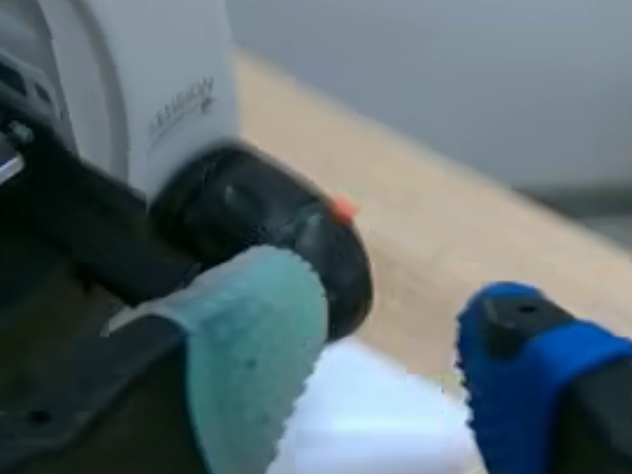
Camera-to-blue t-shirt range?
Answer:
I don't see a blue t-shirt.
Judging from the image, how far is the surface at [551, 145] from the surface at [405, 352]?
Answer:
1074 mm
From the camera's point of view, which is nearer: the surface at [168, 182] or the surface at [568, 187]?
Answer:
The surface at [168, 182]
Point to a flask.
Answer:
I can't find the flask in this picture.
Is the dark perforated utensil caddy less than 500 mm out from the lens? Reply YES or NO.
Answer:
I can't spot any dark perforated utensil caddy.
